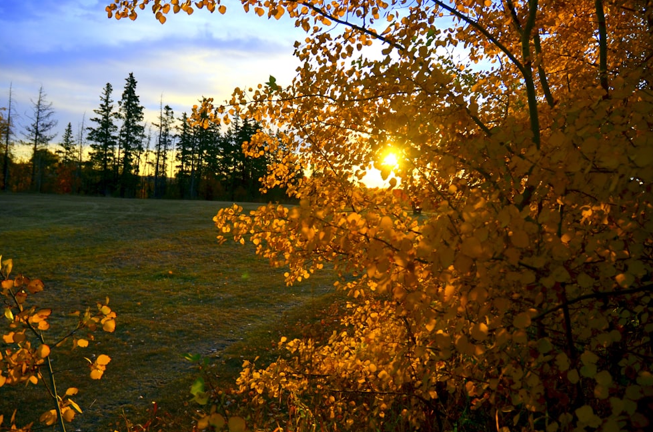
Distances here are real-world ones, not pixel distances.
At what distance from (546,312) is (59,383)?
6500 millimetres

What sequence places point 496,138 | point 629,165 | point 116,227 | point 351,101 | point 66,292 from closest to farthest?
point 629,165 → point 496,138 → point 351,101 → point 66,292 → point 116,227

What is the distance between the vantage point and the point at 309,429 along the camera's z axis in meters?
3.34

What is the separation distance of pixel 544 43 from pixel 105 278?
36.0ft

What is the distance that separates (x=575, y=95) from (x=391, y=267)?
1.87 metres

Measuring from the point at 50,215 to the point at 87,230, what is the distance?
372cm

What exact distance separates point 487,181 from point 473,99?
82 cm

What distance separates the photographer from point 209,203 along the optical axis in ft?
90.5

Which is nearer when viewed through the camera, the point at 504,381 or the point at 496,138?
the point at 496,138

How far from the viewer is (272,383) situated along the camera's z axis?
345 cm

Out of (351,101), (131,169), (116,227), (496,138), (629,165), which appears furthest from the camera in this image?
(131,169)

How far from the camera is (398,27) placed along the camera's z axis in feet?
8.96

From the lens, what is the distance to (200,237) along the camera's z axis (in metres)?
16.3

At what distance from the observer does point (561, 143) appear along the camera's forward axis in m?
1.37

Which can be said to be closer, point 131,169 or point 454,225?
point 454,225

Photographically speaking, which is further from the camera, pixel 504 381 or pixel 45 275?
pixel 45 275

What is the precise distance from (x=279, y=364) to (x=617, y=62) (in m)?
4.03

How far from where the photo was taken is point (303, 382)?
3584 millimetres

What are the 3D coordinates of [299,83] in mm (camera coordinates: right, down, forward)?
(-186, -905, 2752)

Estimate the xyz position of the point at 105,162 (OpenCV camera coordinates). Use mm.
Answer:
(-20261, -4915, 36952)

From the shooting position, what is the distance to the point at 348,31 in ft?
8.94

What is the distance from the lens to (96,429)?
15.8ft

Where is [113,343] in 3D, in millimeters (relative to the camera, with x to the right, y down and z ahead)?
(-3764, 2259, 7161)
